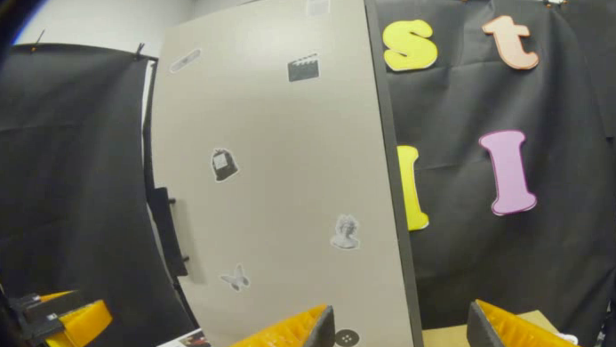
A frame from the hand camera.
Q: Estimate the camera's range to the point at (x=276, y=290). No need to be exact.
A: around 0.38m
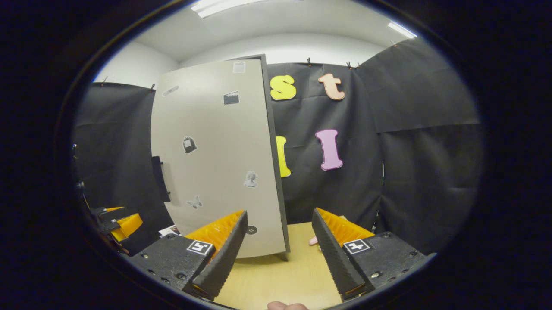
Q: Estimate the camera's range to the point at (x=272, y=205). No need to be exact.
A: around 0.37m
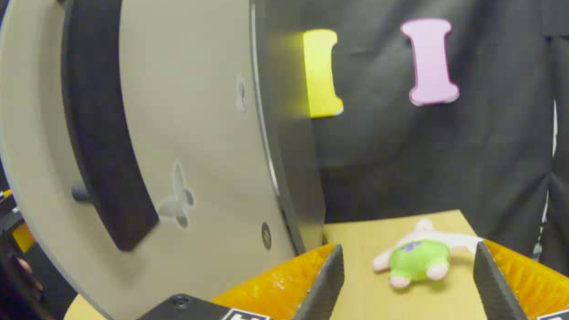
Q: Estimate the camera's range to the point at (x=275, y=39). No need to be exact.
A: around 0.41m
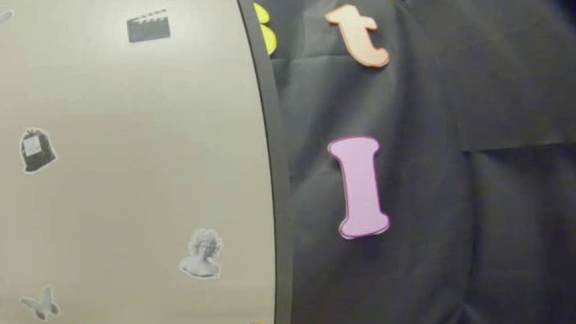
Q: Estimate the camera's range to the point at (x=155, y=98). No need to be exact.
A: around 0.26m
